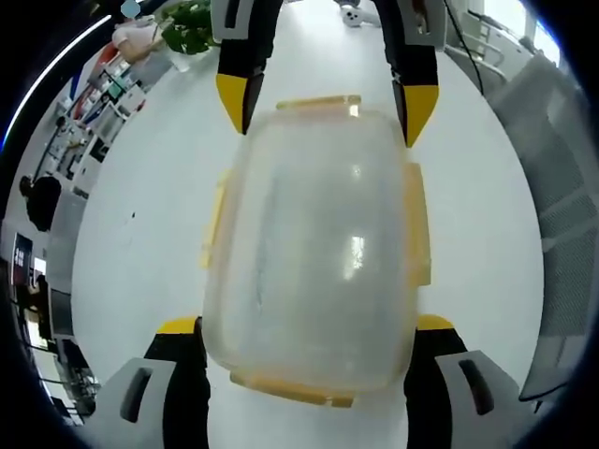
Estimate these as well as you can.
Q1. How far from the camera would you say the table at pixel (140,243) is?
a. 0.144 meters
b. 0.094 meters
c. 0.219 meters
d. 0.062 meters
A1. c

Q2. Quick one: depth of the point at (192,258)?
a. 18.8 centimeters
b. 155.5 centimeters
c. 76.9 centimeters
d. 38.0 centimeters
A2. a

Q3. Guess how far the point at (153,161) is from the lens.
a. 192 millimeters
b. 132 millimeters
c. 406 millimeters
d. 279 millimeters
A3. d

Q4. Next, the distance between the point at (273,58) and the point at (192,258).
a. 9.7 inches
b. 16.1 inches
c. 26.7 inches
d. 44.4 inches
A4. b

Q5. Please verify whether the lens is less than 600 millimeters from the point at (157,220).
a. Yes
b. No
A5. a

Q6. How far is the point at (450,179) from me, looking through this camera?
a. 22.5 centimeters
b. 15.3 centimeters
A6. b

